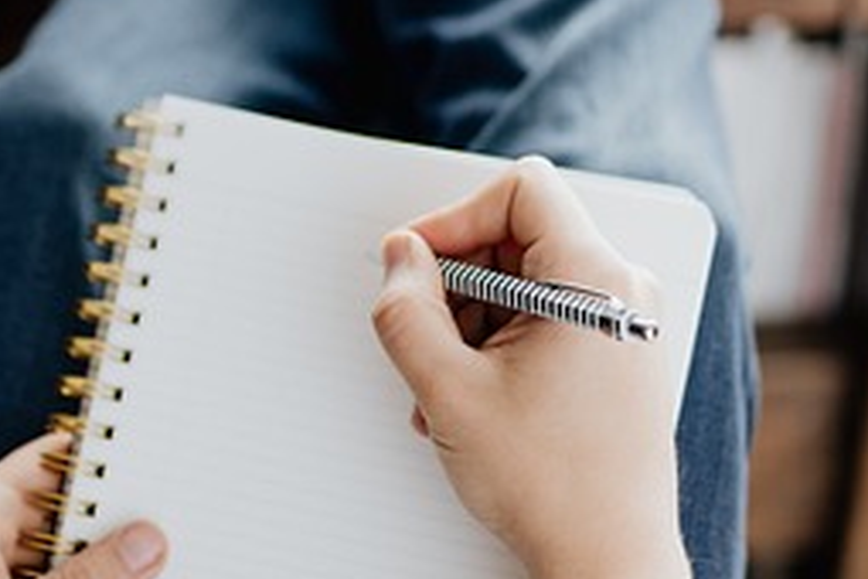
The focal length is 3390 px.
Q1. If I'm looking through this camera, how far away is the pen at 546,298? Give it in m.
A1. 0.836 m

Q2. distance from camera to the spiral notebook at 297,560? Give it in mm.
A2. 894 mm

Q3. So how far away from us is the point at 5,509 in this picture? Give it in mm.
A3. 889 mm

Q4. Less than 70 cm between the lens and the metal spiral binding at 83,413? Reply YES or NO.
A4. NO

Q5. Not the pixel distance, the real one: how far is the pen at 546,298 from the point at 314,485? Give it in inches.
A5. 3.8 in

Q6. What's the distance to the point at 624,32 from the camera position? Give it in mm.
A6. 963 mm

